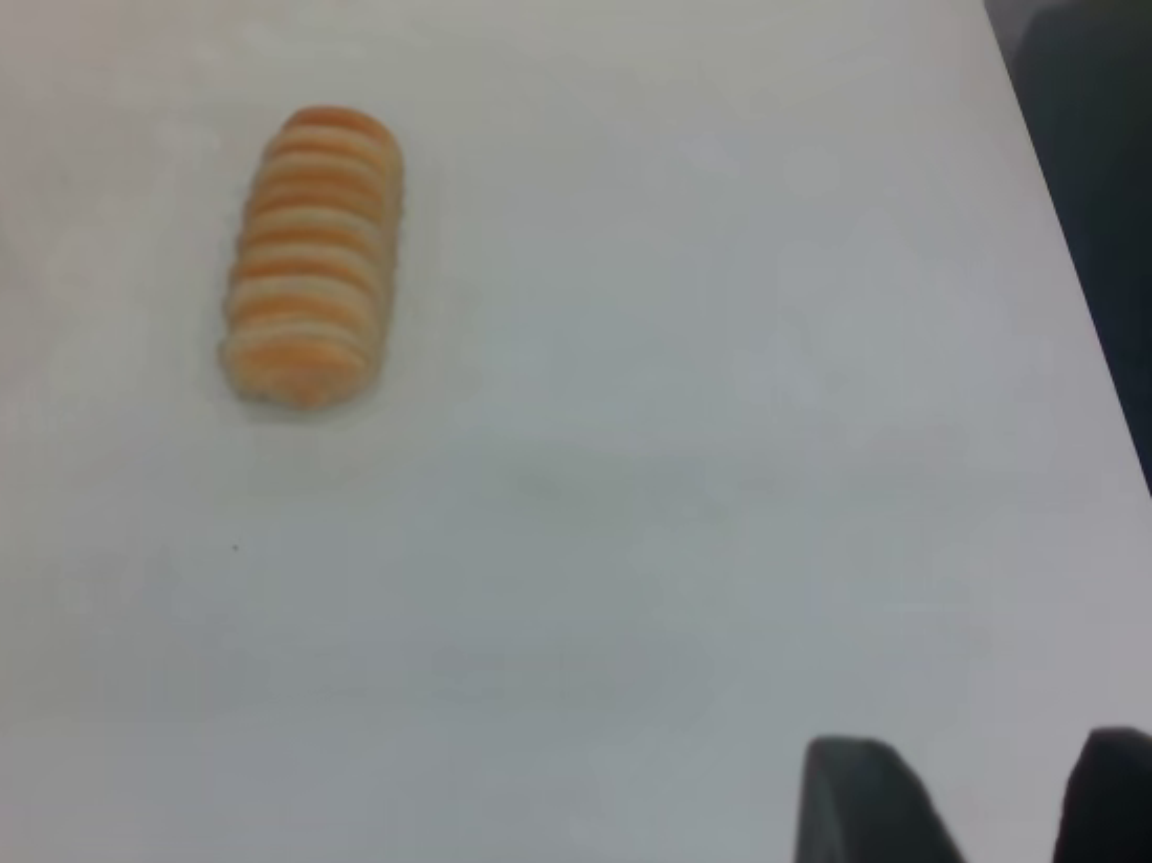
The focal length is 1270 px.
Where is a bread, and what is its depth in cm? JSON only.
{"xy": [311, 256], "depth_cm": 50.0}
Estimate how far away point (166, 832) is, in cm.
42.2
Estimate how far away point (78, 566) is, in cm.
47.1
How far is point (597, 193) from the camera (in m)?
0.580
